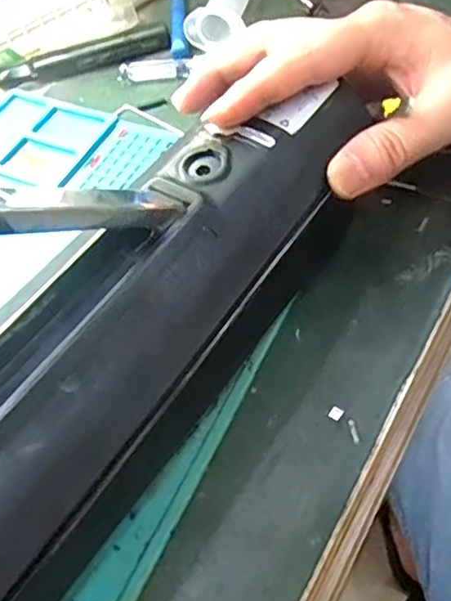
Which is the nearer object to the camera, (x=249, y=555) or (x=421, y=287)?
(x=249, y=555)

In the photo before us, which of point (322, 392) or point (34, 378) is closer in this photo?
point (34, 378)

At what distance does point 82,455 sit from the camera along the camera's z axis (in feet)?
0.637

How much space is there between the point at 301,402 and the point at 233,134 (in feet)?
0.386

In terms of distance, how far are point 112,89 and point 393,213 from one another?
0.216m

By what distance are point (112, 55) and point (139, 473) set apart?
29.9 centimetres

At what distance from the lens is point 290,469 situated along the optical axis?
0.246 metres

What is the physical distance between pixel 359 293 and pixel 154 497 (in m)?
0.134

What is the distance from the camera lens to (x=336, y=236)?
311 mm

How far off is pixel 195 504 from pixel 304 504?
4.3 centimetres

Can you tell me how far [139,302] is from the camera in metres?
0.207

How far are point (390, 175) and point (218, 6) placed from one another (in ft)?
0.741

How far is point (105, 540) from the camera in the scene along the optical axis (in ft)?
0.784

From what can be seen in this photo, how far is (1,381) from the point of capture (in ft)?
0.682

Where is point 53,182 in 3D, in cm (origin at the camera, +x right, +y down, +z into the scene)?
(-10.2, -7.0, 36.1)

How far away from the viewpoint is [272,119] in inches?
9.86

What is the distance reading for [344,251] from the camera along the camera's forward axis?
0.308m

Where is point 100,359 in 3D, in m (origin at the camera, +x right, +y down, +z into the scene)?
(-0.041, 0.019, 0.199)

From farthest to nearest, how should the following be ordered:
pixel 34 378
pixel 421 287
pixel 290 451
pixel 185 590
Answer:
pixel 421 287, pixel 290 451, pixel 185 590, pixel 34 378

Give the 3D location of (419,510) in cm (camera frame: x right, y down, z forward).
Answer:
(16.4, 17.7, 50.4)

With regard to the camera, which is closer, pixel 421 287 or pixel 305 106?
pixel 305 106

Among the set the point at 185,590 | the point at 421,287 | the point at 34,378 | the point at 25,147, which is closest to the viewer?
the point at 34,378

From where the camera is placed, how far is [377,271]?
29.7cm
